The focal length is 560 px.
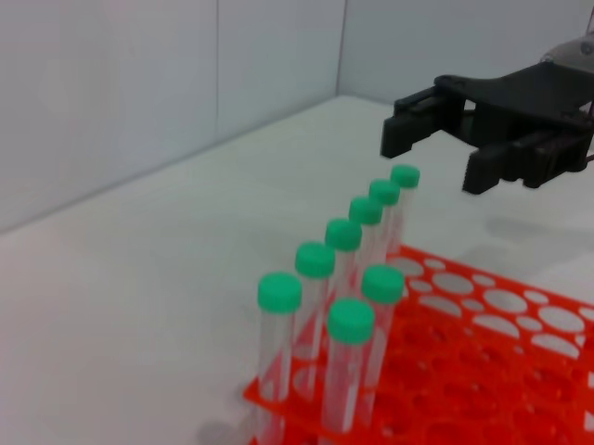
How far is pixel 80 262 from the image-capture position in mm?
484

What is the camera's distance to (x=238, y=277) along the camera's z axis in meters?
0.486

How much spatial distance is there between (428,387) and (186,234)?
0.989 ft

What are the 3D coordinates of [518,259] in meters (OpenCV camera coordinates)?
(0.225, 0.034, 0.563)

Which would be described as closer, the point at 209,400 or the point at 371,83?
the point at 209,400

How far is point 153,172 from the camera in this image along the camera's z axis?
66.3 centimetres

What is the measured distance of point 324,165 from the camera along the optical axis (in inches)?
28.95

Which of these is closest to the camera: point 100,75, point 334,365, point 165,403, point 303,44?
point 334,365

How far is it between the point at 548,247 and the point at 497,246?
55 millimetres

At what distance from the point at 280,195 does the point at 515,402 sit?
15.08 inches

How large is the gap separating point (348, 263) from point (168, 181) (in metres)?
0.369

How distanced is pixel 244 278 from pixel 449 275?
0.171 metres

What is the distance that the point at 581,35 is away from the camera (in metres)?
0.842

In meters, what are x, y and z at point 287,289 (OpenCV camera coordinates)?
(-0.002, 0.031, 0.266)

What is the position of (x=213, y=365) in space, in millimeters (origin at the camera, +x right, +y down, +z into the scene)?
(-53, 96, 387)

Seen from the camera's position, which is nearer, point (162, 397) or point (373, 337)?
point (373, 337)

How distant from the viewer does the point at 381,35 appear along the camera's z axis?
0.983 meters

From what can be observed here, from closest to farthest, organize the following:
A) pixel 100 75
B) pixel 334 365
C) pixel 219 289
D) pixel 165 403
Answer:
pixel 334 365 < pixel 165 403 < pixel 219 289 < pixel 100 75

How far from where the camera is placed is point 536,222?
64.0 centimetres

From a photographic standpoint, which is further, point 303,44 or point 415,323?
point 303,44

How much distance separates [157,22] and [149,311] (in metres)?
0.331

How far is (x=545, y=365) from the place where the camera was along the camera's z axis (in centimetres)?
33.8

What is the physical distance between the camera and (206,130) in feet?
2.415
